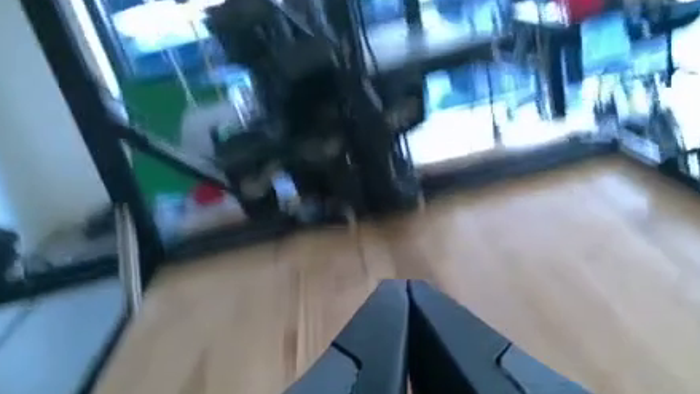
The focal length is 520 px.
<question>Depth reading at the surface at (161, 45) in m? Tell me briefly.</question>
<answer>About 3.32 m from the camera.</answer>
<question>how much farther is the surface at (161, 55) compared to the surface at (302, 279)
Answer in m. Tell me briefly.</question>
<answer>Looks like 2.66 m.</answer>
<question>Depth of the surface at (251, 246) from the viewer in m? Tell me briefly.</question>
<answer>Maybe 0.78 m.</answer>
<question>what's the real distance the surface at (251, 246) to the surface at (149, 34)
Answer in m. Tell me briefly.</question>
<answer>That's roughly 2.94 m.</answer>
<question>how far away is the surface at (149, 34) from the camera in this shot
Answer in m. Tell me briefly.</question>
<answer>It's about 3.29 m away.</answer>
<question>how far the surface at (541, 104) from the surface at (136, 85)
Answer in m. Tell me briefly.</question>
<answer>About 2.40 m, straight-line.</answer>
